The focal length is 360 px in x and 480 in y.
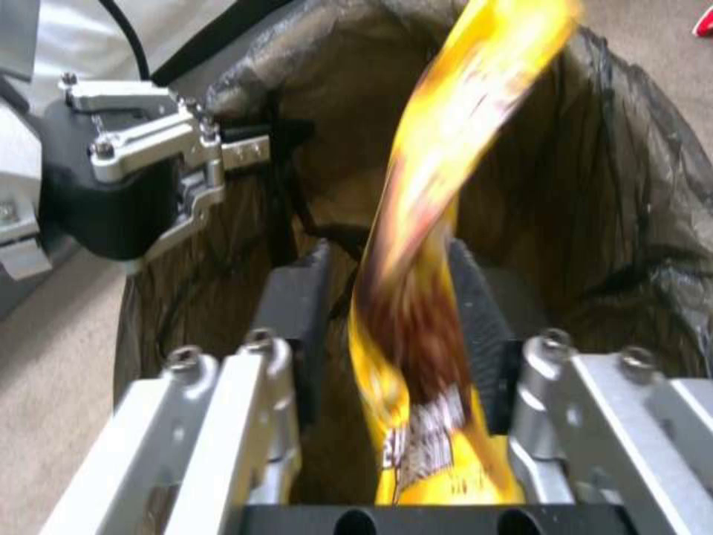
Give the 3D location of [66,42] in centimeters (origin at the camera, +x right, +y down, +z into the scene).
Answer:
(-46.0, -26.9, 57.5)

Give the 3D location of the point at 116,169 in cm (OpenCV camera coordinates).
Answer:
(-9.2, -2.9, 13.9)

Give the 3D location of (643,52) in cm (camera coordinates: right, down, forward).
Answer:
(64.2, -36.2, 80.3)

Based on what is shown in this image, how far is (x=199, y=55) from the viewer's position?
81.5cm

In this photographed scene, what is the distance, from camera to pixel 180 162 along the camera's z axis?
6.47 inches

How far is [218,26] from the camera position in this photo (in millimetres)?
820

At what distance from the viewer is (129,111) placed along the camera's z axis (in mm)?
167

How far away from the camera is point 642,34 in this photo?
32.82 inches

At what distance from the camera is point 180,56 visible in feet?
2.58

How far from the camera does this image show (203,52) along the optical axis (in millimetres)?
817

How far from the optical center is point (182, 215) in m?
0.18

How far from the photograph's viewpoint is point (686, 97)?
69.6 cm
